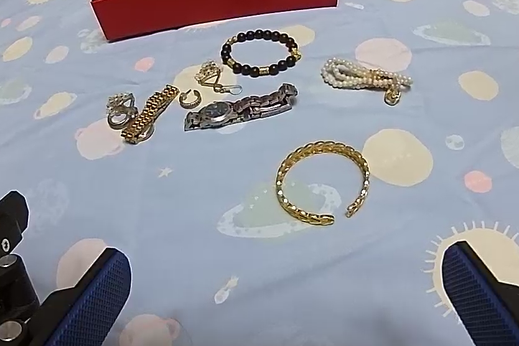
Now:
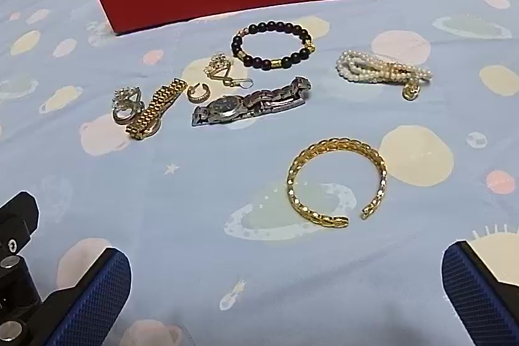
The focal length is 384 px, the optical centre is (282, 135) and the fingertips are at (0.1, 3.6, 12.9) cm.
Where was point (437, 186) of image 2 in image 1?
[417, 185]
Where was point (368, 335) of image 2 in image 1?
[354, 326]
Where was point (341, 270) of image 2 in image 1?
[327, 265]
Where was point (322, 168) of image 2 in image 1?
[308, 169]
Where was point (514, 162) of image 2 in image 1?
[491, 162]
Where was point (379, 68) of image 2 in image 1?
[362, 75]
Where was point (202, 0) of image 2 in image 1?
[192, 9]
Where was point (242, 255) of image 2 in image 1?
[234, 252]
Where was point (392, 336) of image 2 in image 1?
[377, 326]
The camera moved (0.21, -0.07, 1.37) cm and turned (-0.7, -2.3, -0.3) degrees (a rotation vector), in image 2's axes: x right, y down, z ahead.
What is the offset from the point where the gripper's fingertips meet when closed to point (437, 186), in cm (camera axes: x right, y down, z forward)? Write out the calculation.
Match in image 1: (417, 185)
Lens distortion: too large to triangulate
Depth by eye ~ 21.1 cm
Right of the camera ~ 9.1 cm
Down from the camera ~ 3.0 cm
Offset = (right, down, depth) - fingertips = (9.1, 3.0, 21.1) - (0.1, 3.6, 12.9) = (9.0, -0.6, 8.2) cm
If I closed now, would that point be between the fingertips? no
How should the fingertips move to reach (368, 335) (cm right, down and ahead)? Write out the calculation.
Match in image 1: (354, 326)
Lens distortion: too large to triangulate
Depth by eye ~ 16.5 cm
Right of the camera ~ 4.2 cm
Down from the camera ~ 9.8 cm
Offset = (right, down, depth) - fingertips = (4.2, 9.8, 16.5) - (0.1, 3.6, 12.9) = (4.1, 6.2, 3.6) cm
If I closed now, would that point be between the fingertips? no
